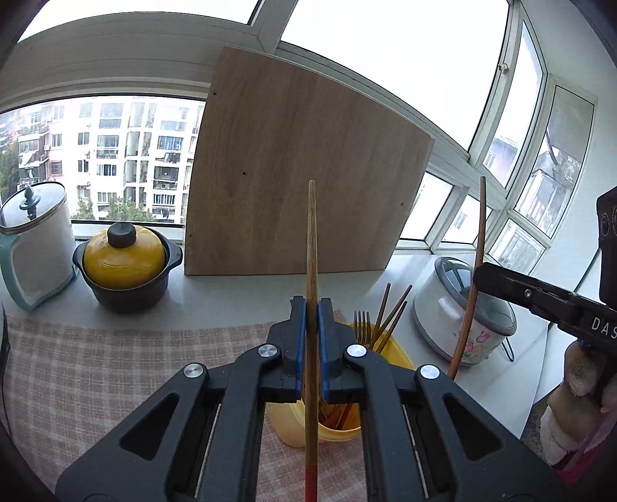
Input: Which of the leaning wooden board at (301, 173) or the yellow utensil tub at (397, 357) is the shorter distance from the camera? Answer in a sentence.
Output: Of the two, the leaning wooden board at (301, 173) and the yellow utensil tub at (397, 357), the one nearest the camera is the yellow utensil tub.
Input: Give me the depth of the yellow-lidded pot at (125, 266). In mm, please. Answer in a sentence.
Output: The estimated depth of the yellow-lidded pot at (125, 266) from the camera is 262 millimetres.
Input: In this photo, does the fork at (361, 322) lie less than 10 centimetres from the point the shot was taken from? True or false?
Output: false
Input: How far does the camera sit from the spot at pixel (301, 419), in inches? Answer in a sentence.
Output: Along the camera's viewing axis, the spot at pixel (301, 419) is 6.0 inches out.
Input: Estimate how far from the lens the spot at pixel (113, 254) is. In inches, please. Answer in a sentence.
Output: The spot at pixel (113, 254) has a depth from the camera of 10.1 inches.
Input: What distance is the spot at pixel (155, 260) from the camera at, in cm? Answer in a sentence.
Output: The spot at pixel (155, 260) sits 30.8 centimetres from the camera.
